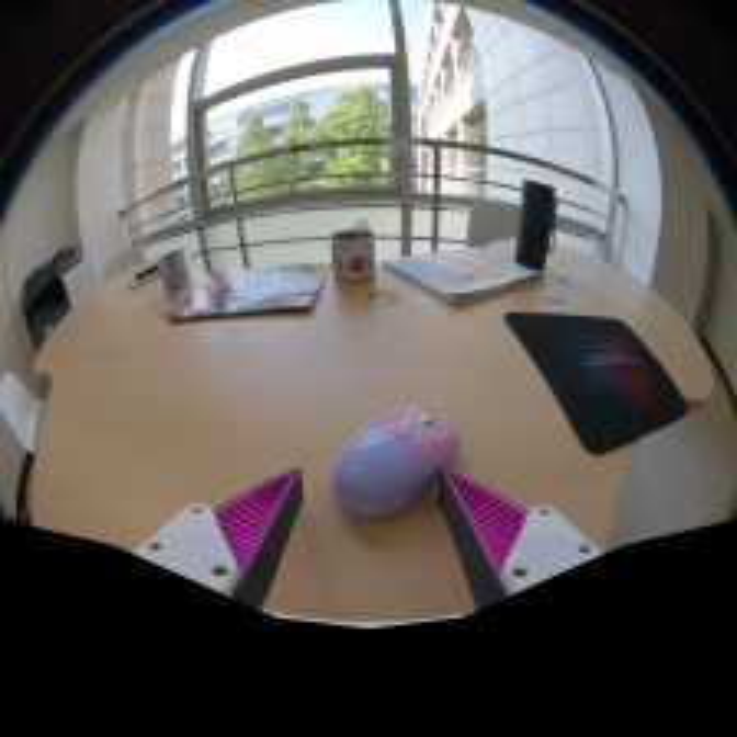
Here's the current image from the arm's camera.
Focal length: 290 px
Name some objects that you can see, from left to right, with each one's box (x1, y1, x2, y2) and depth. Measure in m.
white mug: [158, 250, 191, 299], 0.526 m
magazine: [168, 263, 329, 322], 0.473 m
purple computer mouse: [332, 405, 461, 517], 0.173 m
white mug: [332, 230, 375, 283], 0.428 m
magazine: [382, 247, 543, 303], 0.492 m
white chair: [467, 201, 520, 247], 1.144 m
black cylindrical speaker: [517, 181, 556, 270], 0.475 m

